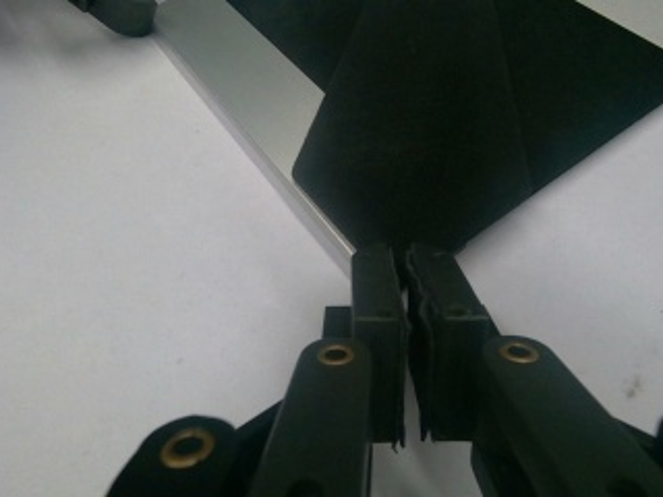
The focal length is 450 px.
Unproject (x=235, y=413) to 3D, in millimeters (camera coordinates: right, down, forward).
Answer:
(-22, 37, 103)

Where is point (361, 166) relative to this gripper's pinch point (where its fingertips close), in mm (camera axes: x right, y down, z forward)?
(-8, -29, 10)

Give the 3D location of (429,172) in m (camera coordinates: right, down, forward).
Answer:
(0.026, -0.020, 0.117)

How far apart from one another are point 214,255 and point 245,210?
0.017m

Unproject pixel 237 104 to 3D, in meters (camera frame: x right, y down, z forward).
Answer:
(-0.032, -0.049, 0.157)

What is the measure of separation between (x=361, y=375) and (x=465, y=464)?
0.150 feet

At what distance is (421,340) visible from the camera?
0.078 m

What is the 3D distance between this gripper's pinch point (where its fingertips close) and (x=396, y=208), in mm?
17

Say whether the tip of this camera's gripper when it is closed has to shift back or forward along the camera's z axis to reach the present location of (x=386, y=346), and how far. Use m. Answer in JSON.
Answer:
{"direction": "back", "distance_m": 0.039}

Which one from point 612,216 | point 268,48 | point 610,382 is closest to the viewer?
point 610,382

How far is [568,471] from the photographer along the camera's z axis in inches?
1.77

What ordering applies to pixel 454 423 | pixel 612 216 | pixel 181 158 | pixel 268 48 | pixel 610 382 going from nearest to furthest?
pixel 454 423 < pixel 610 382 < pixel 612 216 < pixel 181 158 < pixel 268 48

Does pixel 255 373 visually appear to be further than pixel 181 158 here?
No

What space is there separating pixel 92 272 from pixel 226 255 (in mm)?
37

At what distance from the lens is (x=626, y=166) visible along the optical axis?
0.128m

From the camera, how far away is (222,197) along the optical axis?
13.6 cm

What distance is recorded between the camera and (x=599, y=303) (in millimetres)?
108

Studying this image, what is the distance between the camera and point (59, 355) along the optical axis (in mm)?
116

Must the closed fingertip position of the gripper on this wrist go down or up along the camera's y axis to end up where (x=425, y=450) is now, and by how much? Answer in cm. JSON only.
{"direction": "down", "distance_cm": 3.5}

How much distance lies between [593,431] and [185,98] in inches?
6.14

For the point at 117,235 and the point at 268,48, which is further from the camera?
the point at 268,48

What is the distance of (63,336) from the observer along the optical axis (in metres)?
0.118

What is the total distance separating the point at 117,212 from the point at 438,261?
0.098 meters

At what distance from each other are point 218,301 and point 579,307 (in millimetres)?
91

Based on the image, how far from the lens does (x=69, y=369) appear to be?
0.113 metres

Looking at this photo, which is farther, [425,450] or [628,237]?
[628,237]

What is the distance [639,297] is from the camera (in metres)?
0.107
